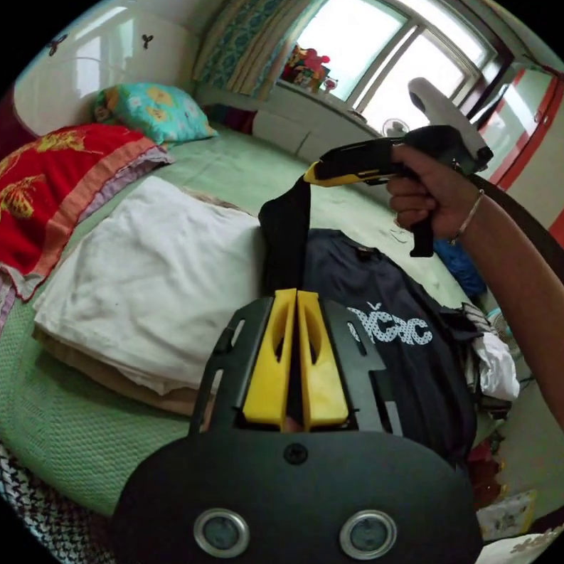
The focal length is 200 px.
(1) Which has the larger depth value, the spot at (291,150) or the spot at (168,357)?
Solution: the spot at (291,150)
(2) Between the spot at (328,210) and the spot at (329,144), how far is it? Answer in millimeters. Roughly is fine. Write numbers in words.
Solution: one thousand three hundred twenty-four millimetres
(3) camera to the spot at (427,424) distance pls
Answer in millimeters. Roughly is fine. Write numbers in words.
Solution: three hundred fifty-five millimetres
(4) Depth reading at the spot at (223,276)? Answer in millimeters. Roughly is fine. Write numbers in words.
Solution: three hundred sixty-four millimetres
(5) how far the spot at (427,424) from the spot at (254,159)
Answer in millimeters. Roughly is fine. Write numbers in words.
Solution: one thousand five hundred thirty-two millimetres
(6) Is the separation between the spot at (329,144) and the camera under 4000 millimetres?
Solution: yes
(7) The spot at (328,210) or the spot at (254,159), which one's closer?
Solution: the spot at (328,210)
